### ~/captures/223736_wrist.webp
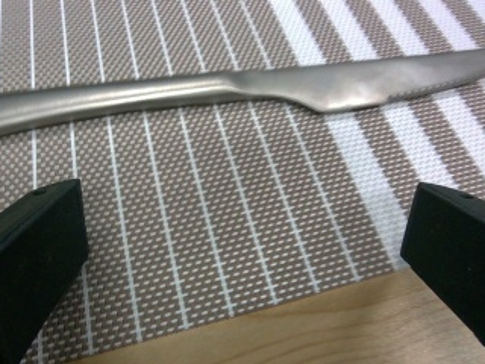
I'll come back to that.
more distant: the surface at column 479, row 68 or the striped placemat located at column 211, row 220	the surface at column 479, row 68
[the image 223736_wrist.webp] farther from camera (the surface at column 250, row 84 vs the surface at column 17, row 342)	the surface at column 250, row 84
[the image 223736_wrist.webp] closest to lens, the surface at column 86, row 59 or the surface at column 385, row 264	the surface at column 385, row 264
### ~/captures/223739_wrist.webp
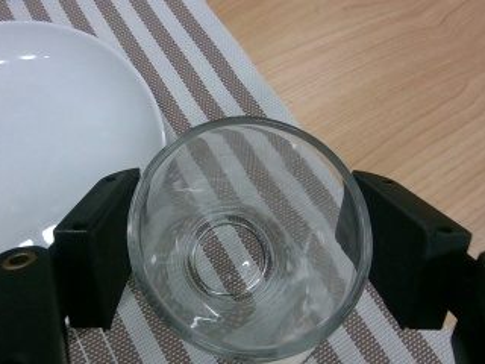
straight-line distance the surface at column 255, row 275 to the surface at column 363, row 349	7 centimeters
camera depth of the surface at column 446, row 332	19 centimeters
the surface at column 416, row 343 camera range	18 centimeters
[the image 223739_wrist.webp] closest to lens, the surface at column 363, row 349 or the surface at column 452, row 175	the surface at column 363, row 349
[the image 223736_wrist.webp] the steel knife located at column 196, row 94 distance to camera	12 centimeters
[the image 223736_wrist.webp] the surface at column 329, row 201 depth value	11 centimeters
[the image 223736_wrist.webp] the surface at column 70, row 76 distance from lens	12 centimeters
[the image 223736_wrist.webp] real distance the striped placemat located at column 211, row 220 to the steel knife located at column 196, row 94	5 centimeters
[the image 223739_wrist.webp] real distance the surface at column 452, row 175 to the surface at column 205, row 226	16 centimeters
